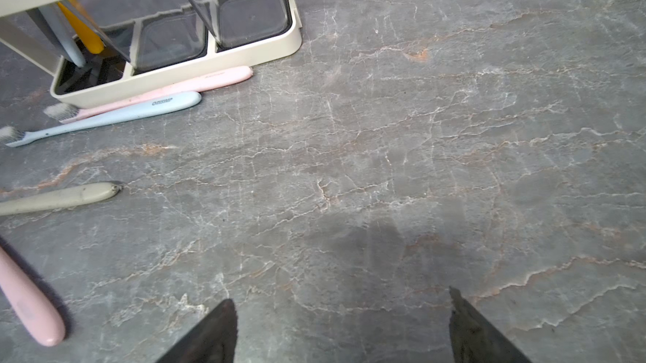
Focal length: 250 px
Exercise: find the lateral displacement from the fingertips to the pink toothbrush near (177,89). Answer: The left-right offset of the pink toothbrush near (177,89) with respect to the end effector is 149 millimeters to the left.
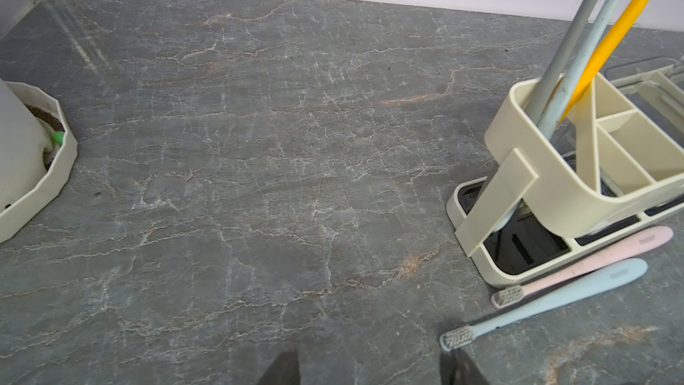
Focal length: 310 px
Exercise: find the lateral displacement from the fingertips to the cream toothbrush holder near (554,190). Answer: The left-right offset of the cream toothbrush holder near (554,190) with respect to the end effector is 95 millimeters to the right.
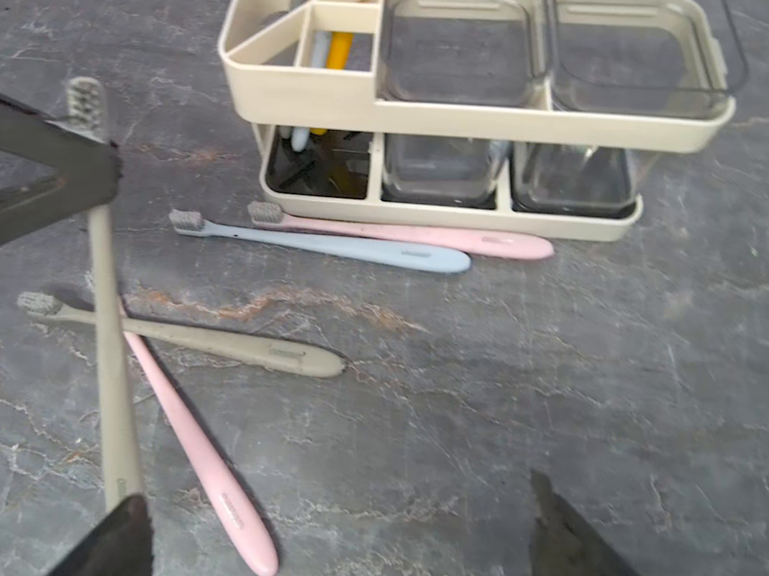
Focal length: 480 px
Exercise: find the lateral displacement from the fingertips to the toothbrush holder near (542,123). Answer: The left-right offset of the toothbrush holder near (542,123) with respect to the end effector is 91 millimeters to the right.
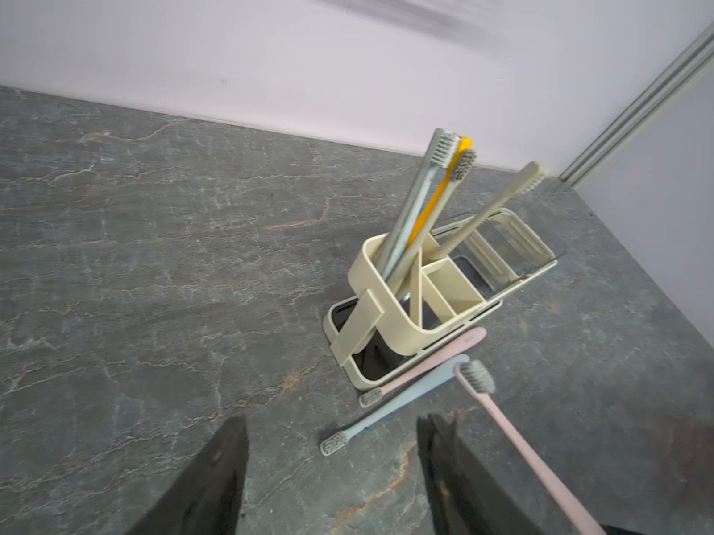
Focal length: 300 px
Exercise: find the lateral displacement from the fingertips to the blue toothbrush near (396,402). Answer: The left-right offset of the blue toothbrush near (396,402) with respect to the end effector is 63 millimeters to the right.
